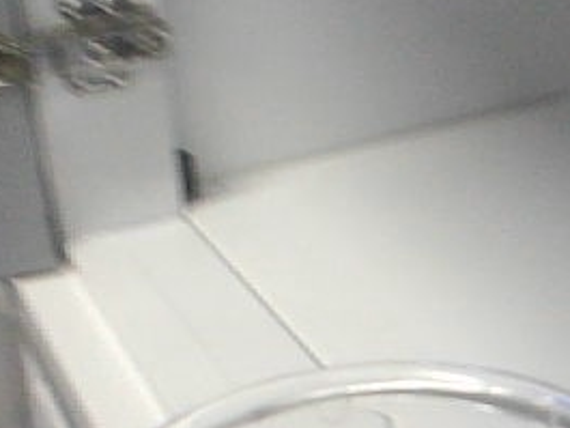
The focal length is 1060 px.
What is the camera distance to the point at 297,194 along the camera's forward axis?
1.784ft

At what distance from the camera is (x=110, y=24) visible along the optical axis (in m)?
0.46

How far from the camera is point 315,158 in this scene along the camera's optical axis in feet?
1.92

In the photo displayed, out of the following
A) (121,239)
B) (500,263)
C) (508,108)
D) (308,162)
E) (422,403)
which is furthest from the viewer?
(508,108)

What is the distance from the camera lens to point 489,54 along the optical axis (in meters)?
0.61

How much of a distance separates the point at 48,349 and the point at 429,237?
0.18 m

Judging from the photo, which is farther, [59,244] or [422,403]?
[59,244]

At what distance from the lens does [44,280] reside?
1.607ft

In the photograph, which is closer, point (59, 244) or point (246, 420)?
point (246, 420)

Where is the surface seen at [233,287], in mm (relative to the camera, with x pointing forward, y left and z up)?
(463, 22, -32)

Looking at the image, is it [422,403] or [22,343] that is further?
[22,343]

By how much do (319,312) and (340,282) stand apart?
0.088 feet

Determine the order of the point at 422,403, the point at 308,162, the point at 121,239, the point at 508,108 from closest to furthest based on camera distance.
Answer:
the point at 422,403, the point at 121,239, the point at 308,162, the point at 508,108

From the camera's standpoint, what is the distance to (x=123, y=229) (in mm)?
516

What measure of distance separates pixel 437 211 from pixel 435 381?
402 millimetres

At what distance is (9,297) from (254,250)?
0.397 ft

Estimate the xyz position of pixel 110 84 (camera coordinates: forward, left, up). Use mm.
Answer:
(483, 75, 56)

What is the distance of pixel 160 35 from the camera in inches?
18.41

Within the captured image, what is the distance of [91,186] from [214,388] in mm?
139

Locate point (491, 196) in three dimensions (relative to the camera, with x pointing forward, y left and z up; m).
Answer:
(0.530, -0.103, 0.009)

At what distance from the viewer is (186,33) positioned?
518 mm

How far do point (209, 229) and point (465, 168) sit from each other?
0.467 ft

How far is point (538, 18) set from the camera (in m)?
0.62
